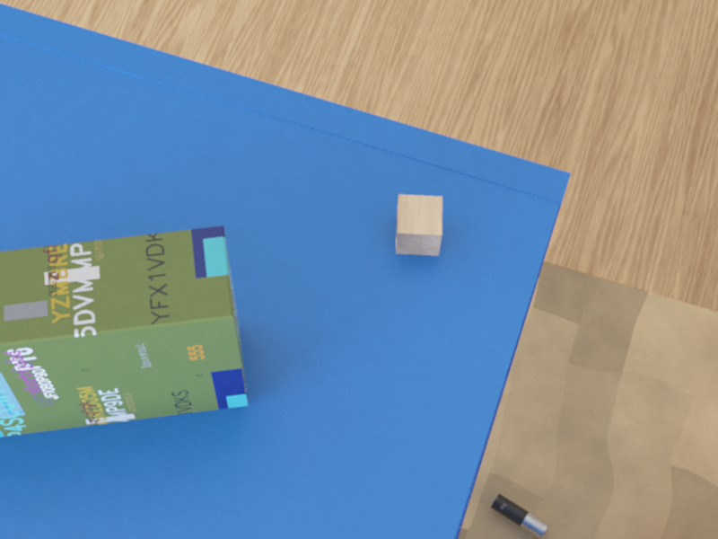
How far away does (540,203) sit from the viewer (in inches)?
23.31

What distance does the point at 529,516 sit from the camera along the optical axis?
113.0 cm

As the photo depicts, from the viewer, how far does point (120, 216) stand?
58.5cm

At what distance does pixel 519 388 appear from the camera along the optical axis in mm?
1198

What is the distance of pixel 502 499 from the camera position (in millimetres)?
1136

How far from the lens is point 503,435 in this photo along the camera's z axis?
117.7cm

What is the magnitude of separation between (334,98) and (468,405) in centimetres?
156.6

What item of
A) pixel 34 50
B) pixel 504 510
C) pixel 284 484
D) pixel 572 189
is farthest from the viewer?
pixel 572 189

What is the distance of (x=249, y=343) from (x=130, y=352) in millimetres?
85

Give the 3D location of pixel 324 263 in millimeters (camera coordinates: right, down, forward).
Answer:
(-15, -3, 576)

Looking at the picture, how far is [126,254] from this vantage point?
478 millimetres

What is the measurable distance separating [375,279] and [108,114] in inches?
5.84

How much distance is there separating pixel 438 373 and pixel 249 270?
0.094 metres

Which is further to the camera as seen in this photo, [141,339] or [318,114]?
[318,114]

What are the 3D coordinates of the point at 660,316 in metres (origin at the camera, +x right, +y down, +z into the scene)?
(0.280, 0.044, 1.232)

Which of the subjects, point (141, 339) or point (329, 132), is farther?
point (329, 132)

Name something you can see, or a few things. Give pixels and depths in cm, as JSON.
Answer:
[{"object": "cube", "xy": [419, 225], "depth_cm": 56.4}]

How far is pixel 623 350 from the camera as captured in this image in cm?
121.6
